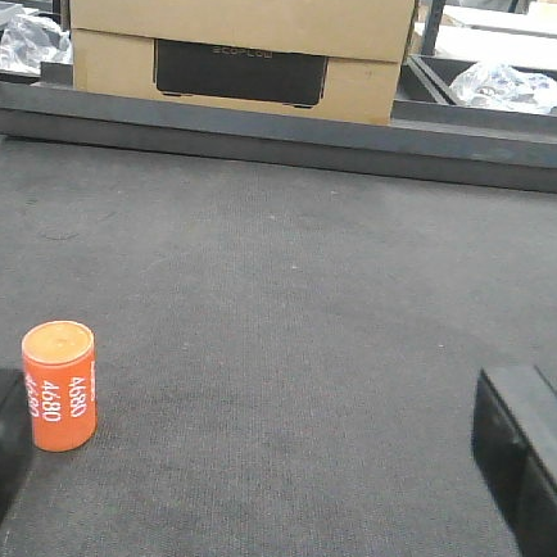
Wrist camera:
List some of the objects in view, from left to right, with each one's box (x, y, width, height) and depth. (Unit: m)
clear plastic bag: [0, 14, 72, 60], 1.422 m
orange cylindrical can: [22, 321, 76, 131], 0.415 m

